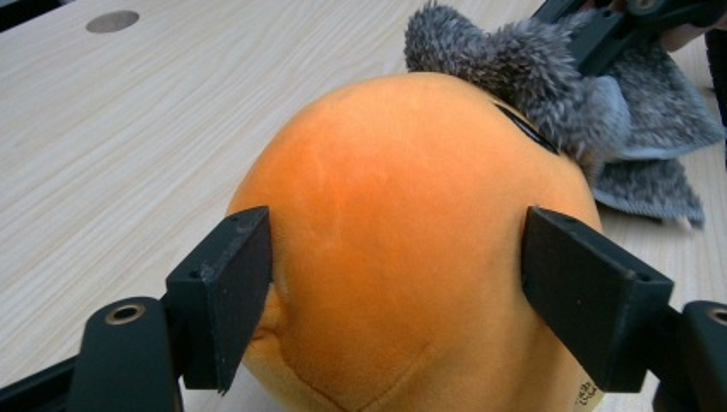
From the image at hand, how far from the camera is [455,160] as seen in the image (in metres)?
0.090

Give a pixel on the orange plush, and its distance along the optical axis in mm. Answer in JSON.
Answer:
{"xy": [403, 249], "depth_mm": 86}

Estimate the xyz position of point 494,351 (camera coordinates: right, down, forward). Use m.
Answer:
(0.032, 0.035, 0.088)

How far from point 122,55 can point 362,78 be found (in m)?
0.220

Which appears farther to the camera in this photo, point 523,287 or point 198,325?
point 523,287

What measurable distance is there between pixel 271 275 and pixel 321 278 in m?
0.014

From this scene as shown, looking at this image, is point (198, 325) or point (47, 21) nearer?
point (198, 325)

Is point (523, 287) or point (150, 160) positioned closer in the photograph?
point (523, 287)

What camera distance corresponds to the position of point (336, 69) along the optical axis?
29.9 cm

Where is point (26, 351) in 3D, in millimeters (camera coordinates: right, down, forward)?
(-150, 65, 165)

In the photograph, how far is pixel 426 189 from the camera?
0.286 ft

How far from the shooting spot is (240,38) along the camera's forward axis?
1.106 feet

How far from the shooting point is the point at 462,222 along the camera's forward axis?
0.087 meters

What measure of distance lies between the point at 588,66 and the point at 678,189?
0.092 metres

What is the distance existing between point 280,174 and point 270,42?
0.924 feet

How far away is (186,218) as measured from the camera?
0.684 ft

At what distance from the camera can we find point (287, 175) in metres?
0.094

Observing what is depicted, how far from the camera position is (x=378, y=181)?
8.9 centimetres
